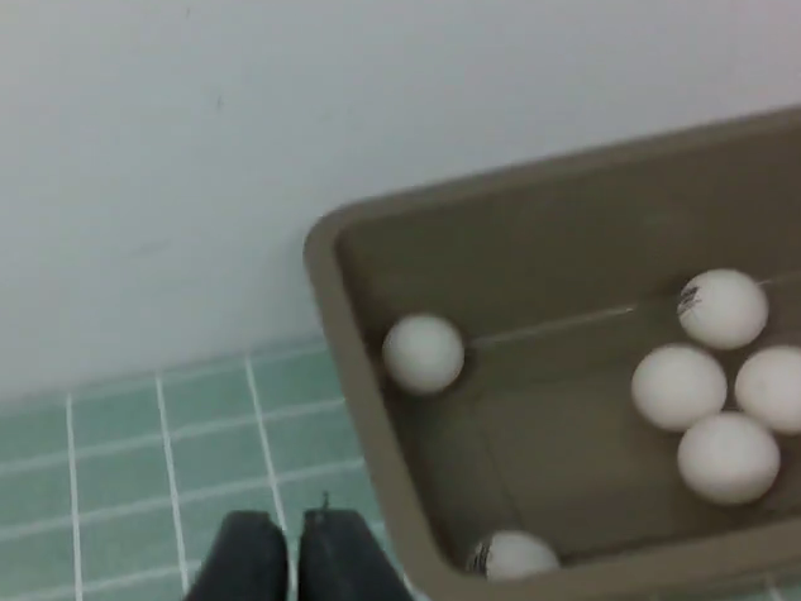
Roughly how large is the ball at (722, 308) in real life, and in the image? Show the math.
Physical size ≈ 3.7 cm
Edges: (722, 270), (722, 348)
Apparent size = 348 − 270 = 78 px
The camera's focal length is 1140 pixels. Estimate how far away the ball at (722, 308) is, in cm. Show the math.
Depth = focal length × physical size / apparent size = 1140 × 3.7 / 78 = 54.1 cm
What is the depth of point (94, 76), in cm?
43.5
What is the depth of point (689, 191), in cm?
52.1
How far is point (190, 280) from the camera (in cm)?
52.5
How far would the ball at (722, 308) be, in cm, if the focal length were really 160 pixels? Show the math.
Depth = focal length × physical size / apparent size = 160 × 3.7 / 78 = 7.6 cm
